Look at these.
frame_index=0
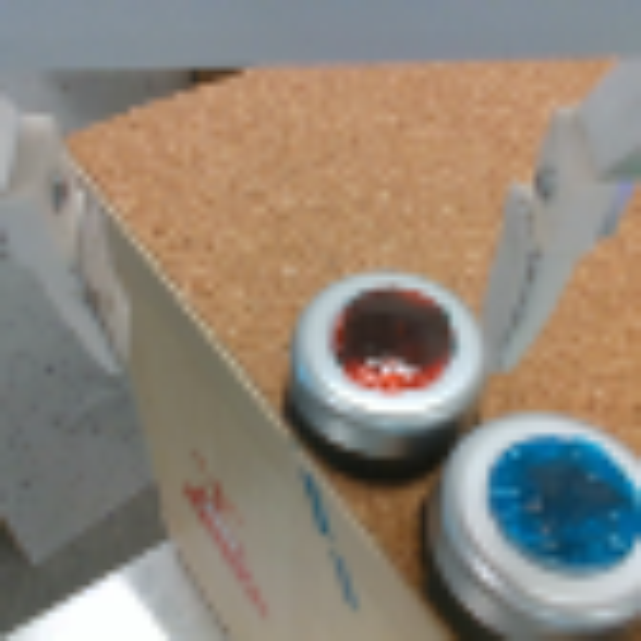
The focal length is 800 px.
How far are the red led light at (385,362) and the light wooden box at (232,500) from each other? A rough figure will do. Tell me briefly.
Around 20 cm.
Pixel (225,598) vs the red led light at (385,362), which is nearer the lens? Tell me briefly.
That would be the red led light at (385,362).
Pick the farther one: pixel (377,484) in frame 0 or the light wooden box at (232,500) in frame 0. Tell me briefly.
The light wooden box at (232,500) in frame 0 is more distant.
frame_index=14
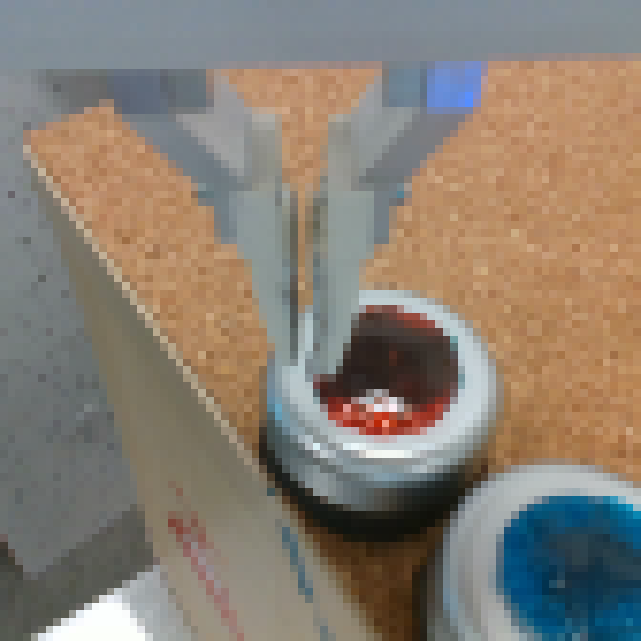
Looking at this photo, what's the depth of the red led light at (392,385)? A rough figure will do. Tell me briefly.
Maybe 21 cm.
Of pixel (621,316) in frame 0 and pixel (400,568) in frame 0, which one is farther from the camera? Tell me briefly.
The farther one is pixel (621,316) in frame 0.
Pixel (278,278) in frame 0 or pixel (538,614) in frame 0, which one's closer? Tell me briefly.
Pixel (538,614) in frame 0 is closer to the camera.
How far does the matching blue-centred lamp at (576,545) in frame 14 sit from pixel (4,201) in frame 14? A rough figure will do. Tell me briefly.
About 101 cm.
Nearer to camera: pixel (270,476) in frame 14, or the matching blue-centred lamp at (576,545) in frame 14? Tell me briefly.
The matching blue-centred lamp at (576,545) in frame 14, by the look of it.
